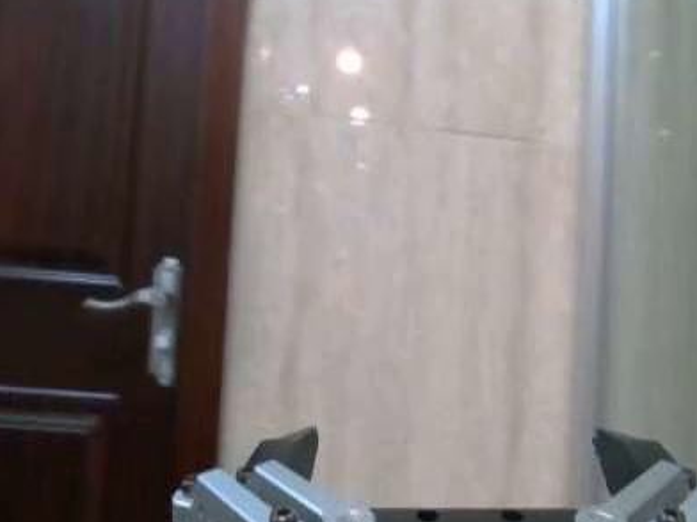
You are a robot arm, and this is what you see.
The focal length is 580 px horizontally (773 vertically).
1. Report the depth value at pixel (520, 386). Give it in inches. Number only.
32.2
2. Report the depth value at pixel (91, 322). Give it in inches. Number only.
38.0
3. Report the depth value at pixel (290, 52). Give it in inches. Number only.
34.1
4. Report the depth value at pixel (543, 354). Give it in inches. Number only.
32.2
5. Report the depth value at pixel (459, 91). Give it in inches. Number only.
33.3
6. Report the depth value at pixel (399, 43). Give it in inches. Number only.
33.7
7. What distance is pixel (395, 25) from the camera at? Give it in inches. Number only.
33.8
